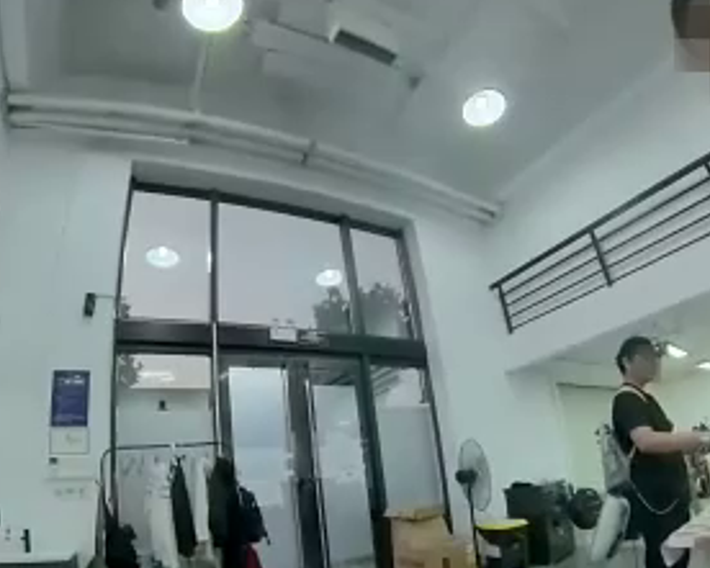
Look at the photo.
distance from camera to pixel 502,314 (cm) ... 549.6
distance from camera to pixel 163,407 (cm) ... 302.2
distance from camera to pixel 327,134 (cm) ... 513.9
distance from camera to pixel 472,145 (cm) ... 554.5
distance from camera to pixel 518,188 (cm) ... 580.5
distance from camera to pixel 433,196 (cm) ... 553.1
